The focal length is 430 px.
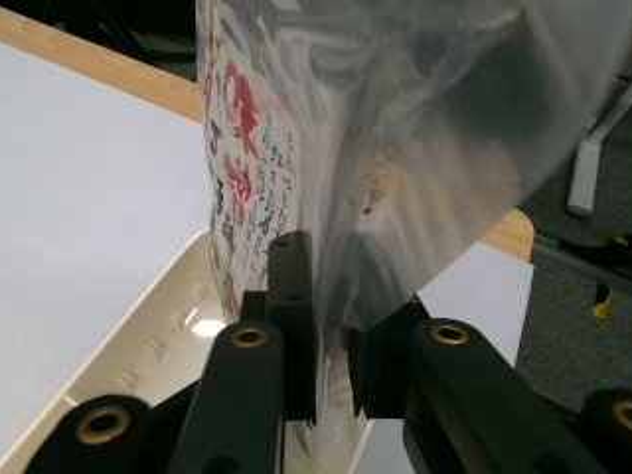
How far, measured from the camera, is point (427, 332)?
0.236ft

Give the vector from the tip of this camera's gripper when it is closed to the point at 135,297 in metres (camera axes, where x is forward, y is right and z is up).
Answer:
(0.193, -0.133, -0.038)

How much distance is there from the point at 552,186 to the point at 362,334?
5.172ft

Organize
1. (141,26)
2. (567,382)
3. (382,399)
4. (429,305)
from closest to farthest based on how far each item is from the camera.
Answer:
(382,399)
(429,305)
(567,382)
(141,26)

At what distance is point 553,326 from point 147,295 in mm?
1138

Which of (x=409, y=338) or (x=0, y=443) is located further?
(x=0, y=443)

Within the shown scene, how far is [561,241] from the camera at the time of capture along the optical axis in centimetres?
129.6

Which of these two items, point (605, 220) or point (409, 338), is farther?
point (605, 220)

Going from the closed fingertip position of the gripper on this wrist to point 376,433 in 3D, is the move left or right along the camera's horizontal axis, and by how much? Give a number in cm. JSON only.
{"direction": "right", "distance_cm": 3.6}

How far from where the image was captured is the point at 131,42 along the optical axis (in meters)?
1.419

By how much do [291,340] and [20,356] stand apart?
277mm

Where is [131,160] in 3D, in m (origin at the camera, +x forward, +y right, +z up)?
(0.383, -0.170, 0.070)

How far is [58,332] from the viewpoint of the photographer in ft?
0.925

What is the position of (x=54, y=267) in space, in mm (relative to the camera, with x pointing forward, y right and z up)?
(310, -198, -23)

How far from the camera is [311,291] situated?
0.264 feet

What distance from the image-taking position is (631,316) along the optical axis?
1.173m

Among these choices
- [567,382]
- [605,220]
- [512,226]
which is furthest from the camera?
[605,220]

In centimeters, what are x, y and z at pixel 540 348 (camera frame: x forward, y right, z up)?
(108.3, 54.6, -27.3)

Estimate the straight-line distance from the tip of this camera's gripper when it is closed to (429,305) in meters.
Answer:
0.243

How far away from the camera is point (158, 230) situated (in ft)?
1.125

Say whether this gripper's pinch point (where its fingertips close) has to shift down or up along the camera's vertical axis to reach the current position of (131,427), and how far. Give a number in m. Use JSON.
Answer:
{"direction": "down", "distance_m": 0.018}

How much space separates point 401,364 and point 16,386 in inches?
11.15

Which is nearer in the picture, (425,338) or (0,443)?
(425,338)

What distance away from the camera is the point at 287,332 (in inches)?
3.04

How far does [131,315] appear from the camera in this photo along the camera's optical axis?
242 mm

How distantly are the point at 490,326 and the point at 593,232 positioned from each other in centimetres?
124.5

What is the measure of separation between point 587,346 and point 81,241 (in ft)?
3.885
